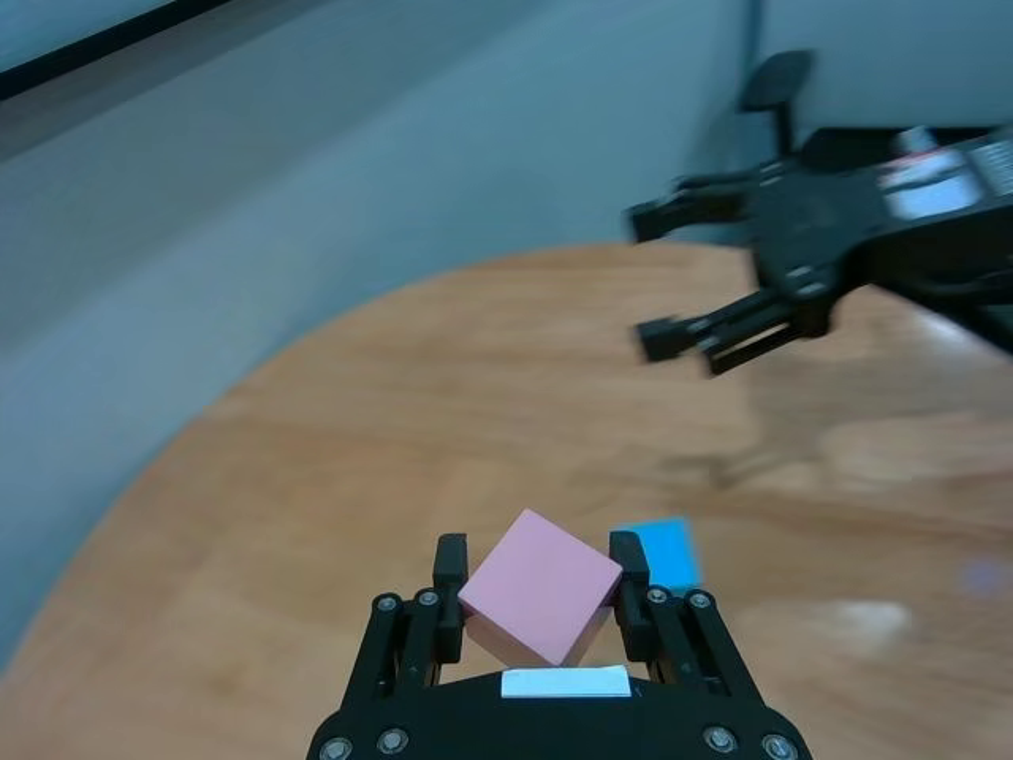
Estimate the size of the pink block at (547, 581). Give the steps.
True size ~ 3.8 cm
Endpoints: (499, 658), (576, 538)
Size in pixels = sqrt((576 - 499)**2 + (658 - 538)**2) = 143 px
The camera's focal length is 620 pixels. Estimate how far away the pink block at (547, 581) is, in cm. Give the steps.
Distance = focal length * true size / size in pixels = 620 * 3.8 / 143 = 16.5 cm
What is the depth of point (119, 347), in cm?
43.5
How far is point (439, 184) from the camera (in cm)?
64.0
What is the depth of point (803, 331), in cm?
23.9
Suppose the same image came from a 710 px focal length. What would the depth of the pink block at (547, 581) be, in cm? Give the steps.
Distance = focal length * true size / size in pixels = 710 * 3.8 / 143 = 18.9 cm
